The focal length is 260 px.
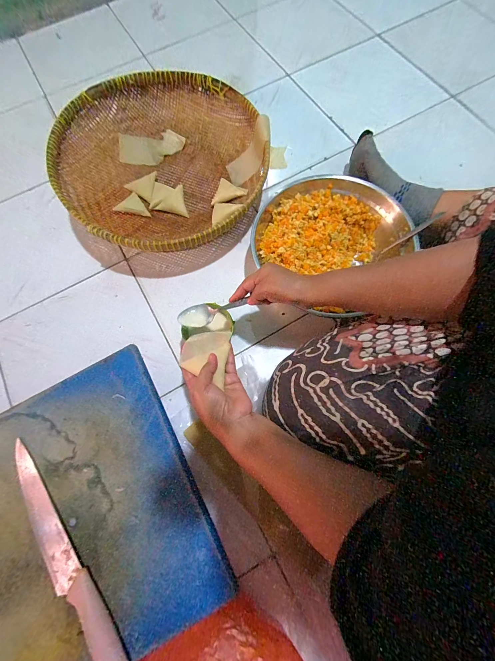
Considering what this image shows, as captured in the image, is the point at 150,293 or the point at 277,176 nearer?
the point at 150,293

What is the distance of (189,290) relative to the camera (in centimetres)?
54.0

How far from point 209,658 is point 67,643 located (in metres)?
0.15

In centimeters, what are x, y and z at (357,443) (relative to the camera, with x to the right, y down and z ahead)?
(12.3, 12.6, 29.5)

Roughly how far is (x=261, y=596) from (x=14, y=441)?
0.40 meters

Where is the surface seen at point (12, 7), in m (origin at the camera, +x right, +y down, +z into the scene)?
(-0.676, -0.930, 0.757)

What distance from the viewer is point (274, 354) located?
19.64 inches

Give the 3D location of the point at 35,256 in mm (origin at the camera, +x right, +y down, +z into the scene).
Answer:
(-459, -160, 569)

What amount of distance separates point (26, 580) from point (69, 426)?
0.546 ft

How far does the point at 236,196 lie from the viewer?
581 millimetres

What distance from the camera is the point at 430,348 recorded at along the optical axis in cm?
31.8

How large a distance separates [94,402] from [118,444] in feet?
0.21

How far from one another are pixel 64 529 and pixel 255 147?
725 mm

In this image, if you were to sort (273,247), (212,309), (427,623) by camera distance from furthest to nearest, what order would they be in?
(273,247) > (212,309) > (427,623)

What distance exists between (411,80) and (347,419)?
0.94 meters

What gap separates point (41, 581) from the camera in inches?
11.89

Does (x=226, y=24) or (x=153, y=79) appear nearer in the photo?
(x=153, y=79)

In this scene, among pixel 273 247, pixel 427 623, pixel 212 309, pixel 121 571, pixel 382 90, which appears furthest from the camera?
pixel 382 90

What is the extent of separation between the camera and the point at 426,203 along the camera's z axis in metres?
0.49

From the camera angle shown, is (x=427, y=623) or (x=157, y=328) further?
(x=157, y=328)

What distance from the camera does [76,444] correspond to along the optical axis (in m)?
0.34

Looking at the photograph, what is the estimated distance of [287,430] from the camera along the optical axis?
12.80 inches

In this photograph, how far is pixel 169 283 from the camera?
0.55 meters
